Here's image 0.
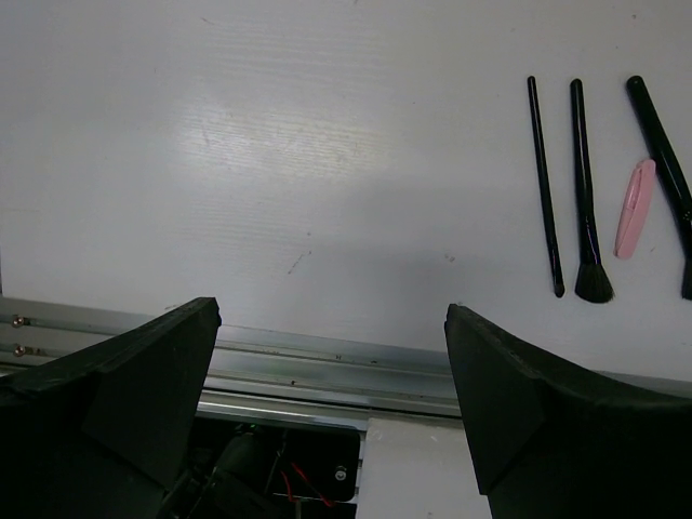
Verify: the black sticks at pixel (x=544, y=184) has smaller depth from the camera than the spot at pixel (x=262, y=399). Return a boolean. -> True
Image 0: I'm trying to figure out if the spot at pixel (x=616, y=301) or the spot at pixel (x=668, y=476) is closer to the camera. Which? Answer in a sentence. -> Between the spot at pixel (x=616, y=301) and the spot at pixel (x=668, y=476), the one that comes first in depth is the spot at pixel (x=668, y=476).
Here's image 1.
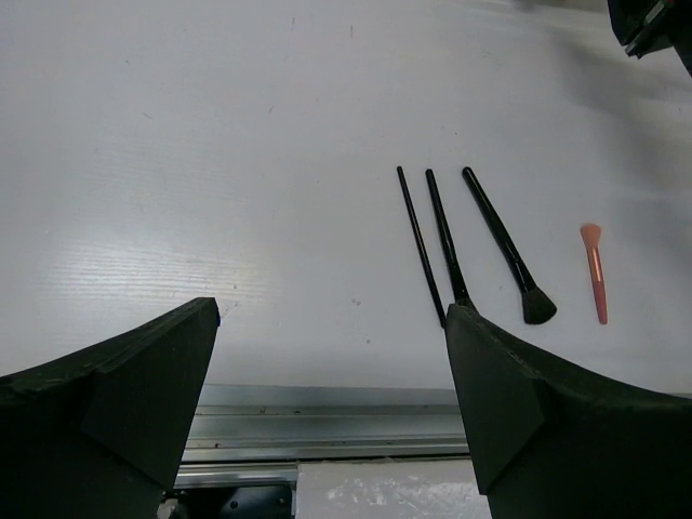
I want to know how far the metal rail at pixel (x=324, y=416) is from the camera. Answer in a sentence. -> The depth of the metal rail at pixel (x=324, y=416) is 413 mm.
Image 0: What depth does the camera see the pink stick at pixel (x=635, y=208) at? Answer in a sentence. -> The camera sees the pink stick at pixel (x=635, y=208) at a depth of 335 mm.
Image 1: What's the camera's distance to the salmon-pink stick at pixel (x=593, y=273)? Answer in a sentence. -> Looking through the camera, the salmon-pink stick at pixel (x=593, y=273) is about 490 mm away.
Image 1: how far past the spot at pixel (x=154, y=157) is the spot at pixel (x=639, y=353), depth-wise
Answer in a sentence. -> The extra depth of the spot at pixel (x=639, y=353) over the spot at pixel (x=154, y=157) is 97 mm.
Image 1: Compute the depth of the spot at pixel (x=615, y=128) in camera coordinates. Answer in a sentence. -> Relative to the camera, the spot at pixel (x=615, y=128) sits at a depth of 530 mm.
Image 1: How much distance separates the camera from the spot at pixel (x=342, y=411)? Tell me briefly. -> The spot at pixel (x=342, y=411) sits 416 mm from the camera.
